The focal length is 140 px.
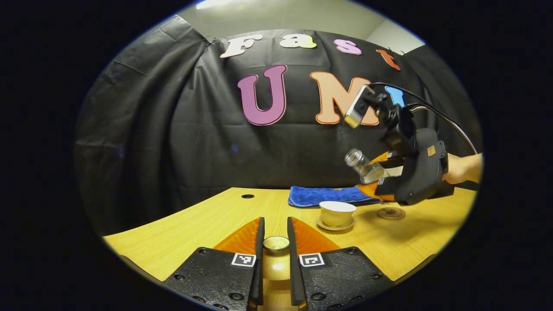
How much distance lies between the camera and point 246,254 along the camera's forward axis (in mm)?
75

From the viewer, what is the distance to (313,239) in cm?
9.6

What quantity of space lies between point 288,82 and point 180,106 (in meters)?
0.56

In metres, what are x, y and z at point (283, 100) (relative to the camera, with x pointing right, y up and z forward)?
(0.029, 0.266, 0.510)

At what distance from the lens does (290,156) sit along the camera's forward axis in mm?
621

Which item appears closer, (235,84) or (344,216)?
(344,216)

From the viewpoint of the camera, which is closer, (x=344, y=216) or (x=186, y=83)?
(x=344, y=216)

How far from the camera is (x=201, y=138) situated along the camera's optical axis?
0.61 meters

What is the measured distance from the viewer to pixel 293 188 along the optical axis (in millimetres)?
525

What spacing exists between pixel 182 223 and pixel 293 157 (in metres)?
0.52

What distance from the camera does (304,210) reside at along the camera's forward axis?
0.38 m

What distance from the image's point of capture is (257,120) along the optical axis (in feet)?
2.01

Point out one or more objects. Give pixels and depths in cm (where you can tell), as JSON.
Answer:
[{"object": "blue cloth", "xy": [322, 195], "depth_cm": 40.8}, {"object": "round coaster", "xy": [391, 213]}, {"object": "water bottle", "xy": [364, 165]}, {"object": "open teacup", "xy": [337, 213], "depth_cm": 24.4}, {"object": "teacup lid", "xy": [276, 243]}]

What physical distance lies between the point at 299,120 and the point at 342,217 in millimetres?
484

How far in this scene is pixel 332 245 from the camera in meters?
0.08

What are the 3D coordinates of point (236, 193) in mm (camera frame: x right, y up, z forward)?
(-175, -172, 564)

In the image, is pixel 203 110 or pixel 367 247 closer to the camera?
pixel 367 247

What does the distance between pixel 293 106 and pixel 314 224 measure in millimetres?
539
